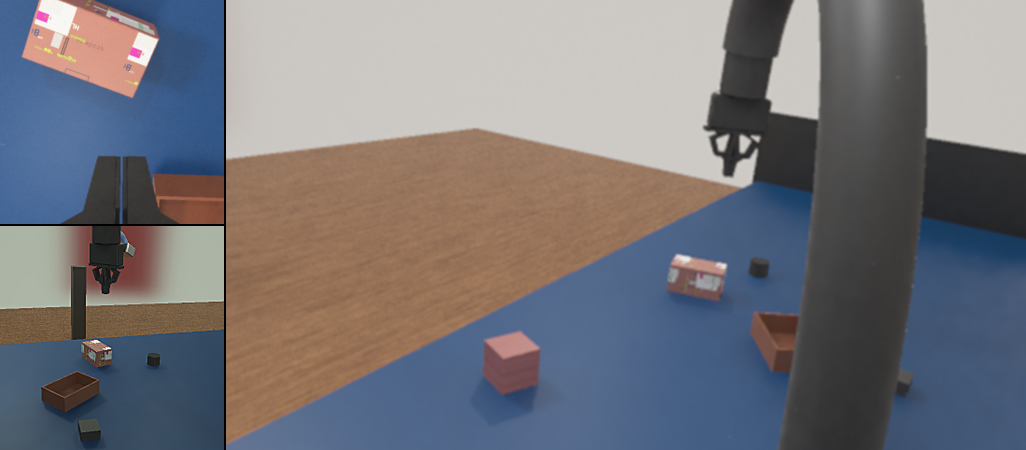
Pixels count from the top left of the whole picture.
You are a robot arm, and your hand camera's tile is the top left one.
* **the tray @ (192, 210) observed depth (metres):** 0.341
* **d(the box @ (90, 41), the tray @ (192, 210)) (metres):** 0.197
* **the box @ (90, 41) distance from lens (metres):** 0.231
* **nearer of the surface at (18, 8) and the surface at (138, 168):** surface at (138, 168)
